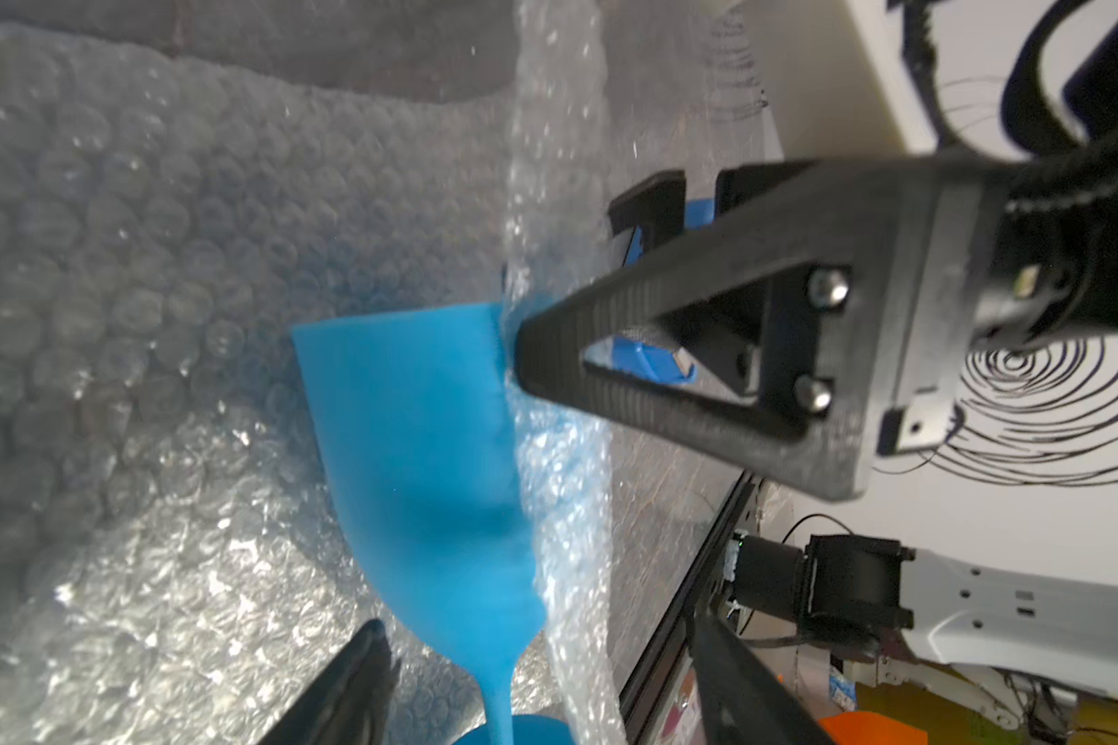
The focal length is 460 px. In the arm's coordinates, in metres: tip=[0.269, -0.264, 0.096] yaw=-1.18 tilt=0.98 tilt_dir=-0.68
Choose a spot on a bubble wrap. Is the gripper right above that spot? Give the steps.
Bubble wrap: pixel (140, 208)
Spot straight below the gripper: (464, 590)
Error right in the image ~ -0.043 m
Error up in the image ~ 0.086 m
Image right, in the arm's axes = (cos(yaw), sin(yaw)) = (cos(-1.18), sin(-1.18)) = (0.381, -0.925)
Image up, in the arm's axes = (-sin(yaw), cos(yaw)) = (0.925, 0.381)
Move = error right * image right + error up * image up = -0.043 * (0.381, -0.925) + 0.086 * (0.925, 0.381) = (0.063, 0.073) m
Goal = tip + move = (0.269, -0.264) + (0.063, 0.073) = (0.332, -0.191) m
Length of the move = sqrt(0.063**2 + 0.073**2) = 0.096 m
Lined up (within 0.02 m)? 0.096 >= 0.02, so no
